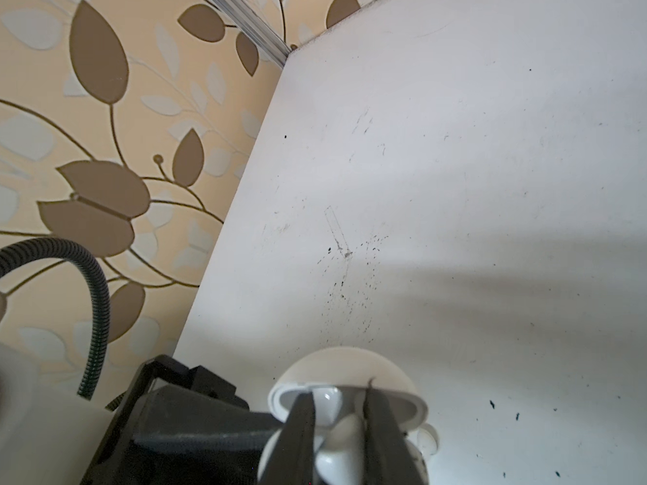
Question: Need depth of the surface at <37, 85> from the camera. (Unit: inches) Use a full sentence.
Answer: Measured from the camera, the surface at <37, 85> is 19.9in away.

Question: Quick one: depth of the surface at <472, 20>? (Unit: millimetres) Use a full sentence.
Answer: The estimated depth of the surface at <472, 20> from the camera is 369mm.

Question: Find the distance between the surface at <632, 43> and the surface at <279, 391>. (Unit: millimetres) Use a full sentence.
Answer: The surface at <279, 391> lies at a distance from the surface at <632, 43> of about 348mm.

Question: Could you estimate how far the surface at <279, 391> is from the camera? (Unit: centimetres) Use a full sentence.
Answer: Along the camera's viewing axis, the surface at <279, 391> is 10.2cm out.

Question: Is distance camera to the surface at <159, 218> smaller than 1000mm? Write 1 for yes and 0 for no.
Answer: 1

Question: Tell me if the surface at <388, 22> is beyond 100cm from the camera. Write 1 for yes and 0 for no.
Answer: 0

